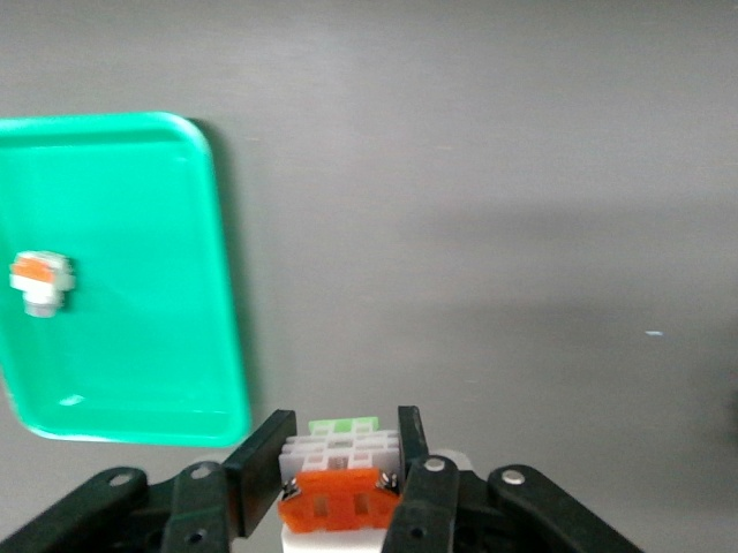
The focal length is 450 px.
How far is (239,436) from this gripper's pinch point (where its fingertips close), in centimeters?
34.1

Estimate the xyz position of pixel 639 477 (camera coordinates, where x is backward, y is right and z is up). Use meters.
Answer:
(-0.451, 0.272, -0.200)

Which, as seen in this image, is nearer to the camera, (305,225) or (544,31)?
(544,31)

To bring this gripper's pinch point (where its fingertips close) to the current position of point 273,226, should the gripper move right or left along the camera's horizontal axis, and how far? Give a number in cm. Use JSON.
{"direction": "left", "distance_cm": 8.2}

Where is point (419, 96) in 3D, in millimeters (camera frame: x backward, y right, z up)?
(-368, 38, 153)

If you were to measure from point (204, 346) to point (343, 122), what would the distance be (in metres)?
0.266

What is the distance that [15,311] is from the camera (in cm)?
47.0

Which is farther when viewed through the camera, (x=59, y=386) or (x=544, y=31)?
(x=59, y=386)

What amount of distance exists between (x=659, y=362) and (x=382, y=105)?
342 mm

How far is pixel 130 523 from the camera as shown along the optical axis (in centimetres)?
9.9

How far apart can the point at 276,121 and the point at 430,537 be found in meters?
0.369

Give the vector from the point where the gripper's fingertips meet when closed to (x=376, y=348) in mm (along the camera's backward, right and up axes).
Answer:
(-279, 14, -4)

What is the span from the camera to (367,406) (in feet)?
1.526

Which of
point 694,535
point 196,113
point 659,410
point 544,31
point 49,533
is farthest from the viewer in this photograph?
point 694,535

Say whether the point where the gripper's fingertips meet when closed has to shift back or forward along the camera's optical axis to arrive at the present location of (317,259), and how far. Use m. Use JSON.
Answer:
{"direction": "forward", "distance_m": 0.258}

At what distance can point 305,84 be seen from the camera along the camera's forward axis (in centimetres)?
37.6

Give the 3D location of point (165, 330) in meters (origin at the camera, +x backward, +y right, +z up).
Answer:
(-0.466, -0.217, -0.051)

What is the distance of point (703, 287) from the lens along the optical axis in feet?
1.263

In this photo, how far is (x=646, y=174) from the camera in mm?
364

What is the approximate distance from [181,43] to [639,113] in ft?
1.251

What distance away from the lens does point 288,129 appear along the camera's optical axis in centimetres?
38.9

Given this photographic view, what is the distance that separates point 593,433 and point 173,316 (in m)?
0.441

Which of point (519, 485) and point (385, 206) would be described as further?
point (385, 206)

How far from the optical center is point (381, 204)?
1.308 ft

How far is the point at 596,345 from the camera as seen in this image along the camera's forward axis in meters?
0.413

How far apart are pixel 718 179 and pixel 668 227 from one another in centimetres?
5.1

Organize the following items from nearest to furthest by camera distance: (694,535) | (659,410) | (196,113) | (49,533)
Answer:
(49,533), (196,113), (659,410), (694,535)
